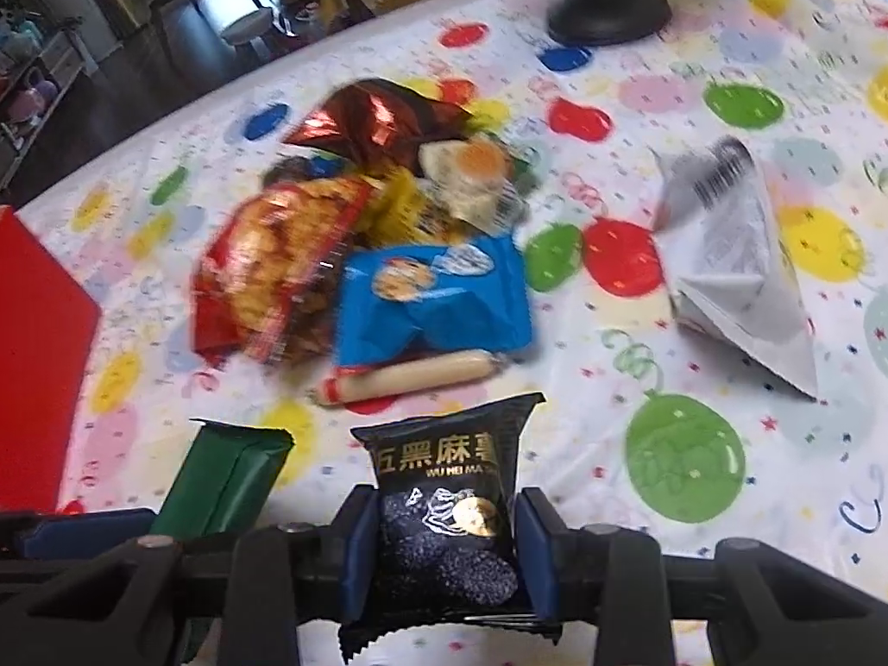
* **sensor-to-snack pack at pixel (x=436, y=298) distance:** 10.4 in
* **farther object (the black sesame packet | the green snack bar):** the green snack bar
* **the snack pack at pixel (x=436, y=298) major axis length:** 3.3 in
